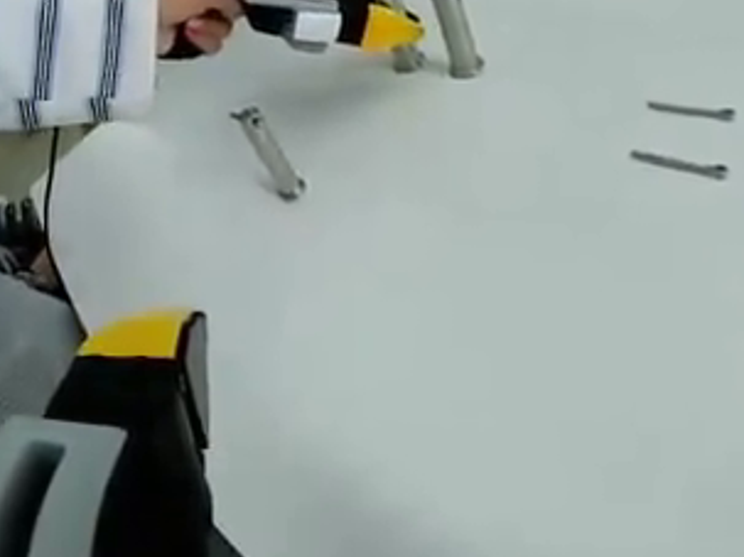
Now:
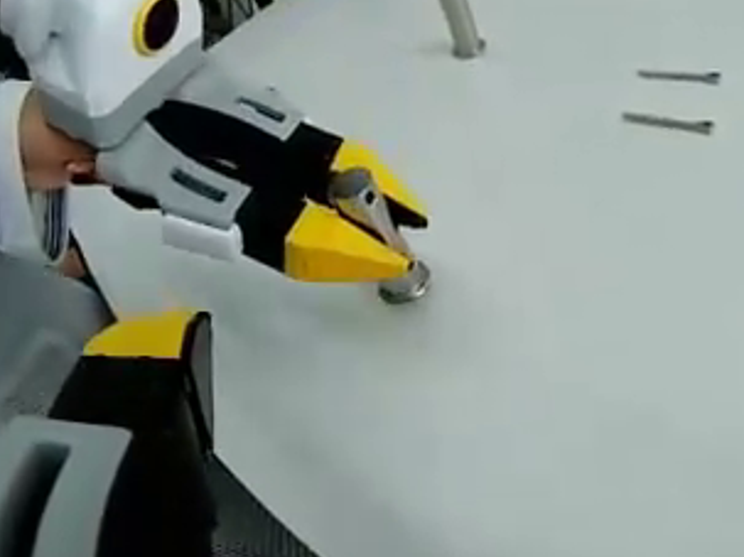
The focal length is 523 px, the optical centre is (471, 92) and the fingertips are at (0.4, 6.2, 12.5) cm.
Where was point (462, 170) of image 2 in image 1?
[455, 201]
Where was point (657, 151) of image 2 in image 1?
[664, 189]
